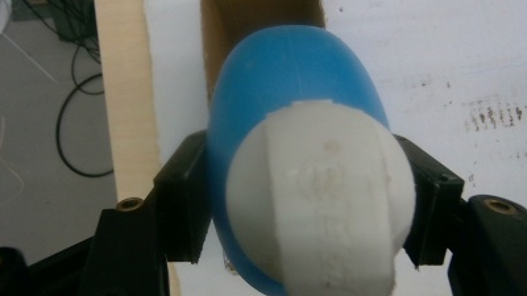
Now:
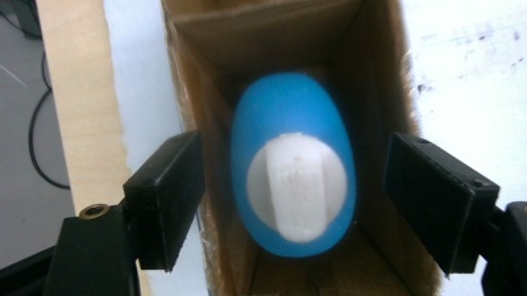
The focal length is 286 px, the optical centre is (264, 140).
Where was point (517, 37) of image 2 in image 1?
[448, 85]
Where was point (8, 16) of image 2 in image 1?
[45, 19]
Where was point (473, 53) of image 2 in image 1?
[417, 95]
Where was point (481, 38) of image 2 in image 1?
[423, 85]
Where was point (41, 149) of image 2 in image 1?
[66, 139]
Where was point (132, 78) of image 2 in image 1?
[167, 97]
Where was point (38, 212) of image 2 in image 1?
[60, 195]
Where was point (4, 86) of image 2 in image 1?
[38, 81]
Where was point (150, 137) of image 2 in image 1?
[178, 141]
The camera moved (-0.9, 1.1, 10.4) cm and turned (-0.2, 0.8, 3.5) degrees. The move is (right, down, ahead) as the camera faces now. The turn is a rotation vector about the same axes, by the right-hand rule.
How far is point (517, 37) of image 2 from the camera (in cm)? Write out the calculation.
Same point in image 1: (448, 85)
Lens distortion: small
Corrected for the turn = (448, 85) rotated by (0.2, -0.8, -3.5) degrees = (439, 74)
Disparity in x = 439 - 517 = -78 px
Pixels from centre = 439 - 264 = 175 px
Depth = (focal length * move right - pixels from centre * move ahead) / disparity = (286 * (-0.9) - 175 * 10.4) / (-78) = (-257.4 - 1820) / (-78) = -2077.4 / (-78) = 26.6 cm
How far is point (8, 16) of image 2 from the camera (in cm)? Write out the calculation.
Same point in image 1: (45, 19)
Lens distortion: small
Corrected for the turn = (45, 19) rotated by (0.2, -0.8, -3.5) degrees = (31, 30)
Disparity in x = 31 - 8 = 23 px
Pixels from centre = 31 - 264 = -233 px
Depth = (focal length * move right - pixels from centre * move ahead) / disparity = (286 * (-0.9) - (-233) * 10.4) / 23 = (-257.4 - (-2423.2)) / 23 = 2165.8 / 23 = 94.2 cm
